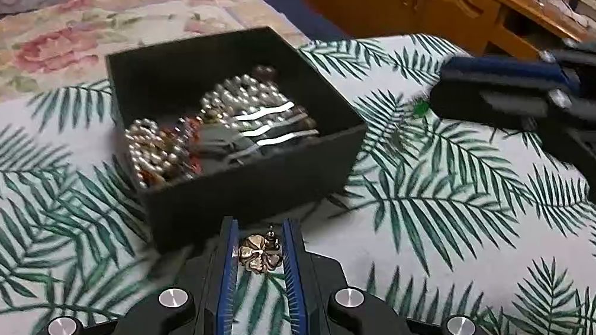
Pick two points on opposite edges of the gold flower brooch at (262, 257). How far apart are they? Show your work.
Physical size ≈ 1.5 cm
Edge pixels: (254, 234), (267, 272)
Size in the image = √((267 - 254)² + (272 - 234)²) = 40 px
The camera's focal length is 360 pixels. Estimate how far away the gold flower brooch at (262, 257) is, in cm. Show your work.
Depth = focal length × physical size / size in the image = 360 × 1.5 / 40 = 13.5 cm
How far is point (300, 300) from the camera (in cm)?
8.1
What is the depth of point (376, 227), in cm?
21.5
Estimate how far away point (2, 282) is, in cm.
15.8
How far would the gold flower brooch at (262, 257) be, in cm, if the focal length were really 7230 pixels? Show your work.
Depth = focal length × physical size / size in the image = 7230 × 1.5 / 40 = 271.1 cm
